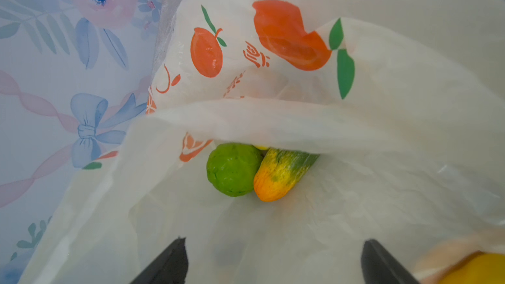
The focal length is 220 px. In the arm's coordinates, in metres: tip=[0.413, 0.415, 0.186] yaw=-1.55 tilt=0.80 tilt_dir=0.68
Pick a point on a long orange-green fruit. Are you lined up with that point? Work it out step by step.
Long orange-green fruit: pixel (286, 165)
Spot straight below the gripper: (347, 202)
Gap right in the picture ≈ -0.059 m
Gap up in the picture ≈ 0.031 m
Picture right, in the arm's axes = (cos(yaw), sin(yaw)) = (cos(-1.55), sin(-1.55)) = (0.021, -1.000)
Picture up, in the arm's axes = (-sin(yaw), cos(yaw)) = (1.000, 0.021)
Move = gap right * picture right + gap up * picture up = -0.059 * (0.021, -1.000) + 0.031 * (1.000, 0.021) = (0.030, 0.060) m
New position = tip + move = (0.413, 0.415) + (0.030, 0.060) = (0.443, 0.475) m
Length of the move = sqrt(0.030^2 + 0.060^2) = 0.067 m
Lined up (within 0.02 m)? 0.067 >= 0.02, so no
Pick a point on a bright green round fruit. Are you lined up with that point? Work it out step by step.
Bright green round fruit: pixel (234, 161)
Spot straight below the gripper: (347, 202)
Gap right in the picture ≈ -0.122 m
Gap up in the picture ≈ 0.035 m
Picture right, in the arm's axes = (cos(yaw), sin(yaw)) = (cos(-1.55), sin(-1.55)) = (0.021, -1.000)
Picture up, in the arm's axes = (-sin(yaw), cos(yaw)) = (1.000, 0.021)
Move = gap right * picture right + gap up * picture up = -0.122 * (0.021, -1.000) + 0.035 * (1.000, 0.021) = (0.032, 0.123) m
New position = tip + move = (0.413, 0.415) + (0.032, 0.123) = (0.445, 0.538) m
Length of the move = sqrt(0.032^2 + 0.123^2) = 0.127 m
Lined up (within 0.02 m)? 0.127 >= 0.02, so no
